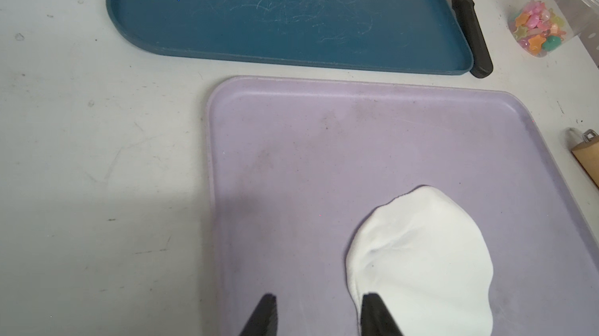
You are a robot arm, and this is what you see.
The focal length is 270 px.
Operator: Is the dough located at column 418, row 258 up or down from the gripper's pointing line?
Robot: down
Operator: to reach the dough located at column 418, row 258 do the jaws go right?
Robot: Yes.
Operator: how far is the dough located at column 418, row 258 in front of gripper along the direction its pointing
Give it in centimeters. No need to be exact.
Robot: 9
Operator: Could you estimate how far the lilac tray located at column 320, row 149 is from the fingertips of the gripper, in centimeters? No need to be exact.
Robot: 13
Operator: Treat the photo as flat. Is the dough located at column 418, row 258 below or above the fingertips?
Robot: Above.
